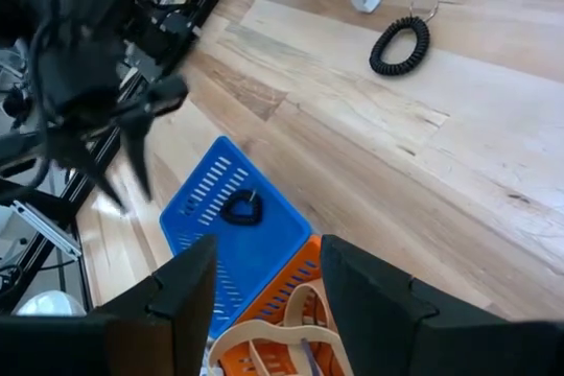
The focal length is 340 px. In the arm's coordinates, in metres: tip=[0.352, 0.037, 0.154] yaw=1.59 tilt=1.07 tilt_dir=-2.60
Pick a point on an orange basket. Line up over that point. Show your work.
Orange basket: at (301, 272)
Going straight down, the gripper lands at: (430, 312)
Gap right in the image ≈ -0.065 m
Gap up in the image ≈ 0.029 m
Image right, in the arm's axes = (cos(yaw), sin(yaw)) = (cos(1.59), sin(1.59)) = (-0.019, 1.000)
Image up, in the arm's axes = (-sin(yaw), cos(yaw)) = (-1.000, -0.019)
Move = gap right * image right + gap up * image up = -0.065 * (-0.019, 1.000) + 0.029 * (-1.000, -0.019) = (-0.028, -0.066) m
Goal = tip + move = (0.352, 0.037) + (-0.028, -0.066) = (0.324, -0.029) m
Length of the move = sqrt((-0.028)^2 + (-0.066)^2) = 0.072 m
Lined up to begin with (within 0.02 m)? 0.072 >= 0.02, so no
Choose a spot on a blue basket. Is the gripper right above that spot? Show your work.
Blue basket: at (259, 247)
Going straight down, the gripper lands at: (430, 312)
Gap right in the image ≈ -0.133 m
Gap up in the image ≈ 0.074 m
Image right, in the arm's axes = (cos(yaw), sin(yaw)) = (cos(1.59), sin(1.59)) = (-0.019, 1.000)
Image up, in the arm's axes = (-sin(yaw), cos(yaw)) = (-1.000, -0.019)
Move = gap right * image right + gap up * image up = -0.133 * (-0.019, 1.000) + 0.074 * (-1.000, -0.019) = (-0.071, -0.134) m
Goal = tip + move = (0.352, 0.037) + (-0.071, -0.134) = (0.281, -0.097) m
Length of the move = sqrt((-0.071)^2 + (-0.134)^2) = 0.152 m
Lined up (within 0.02 m)? 0.152 >= 0.02, so no
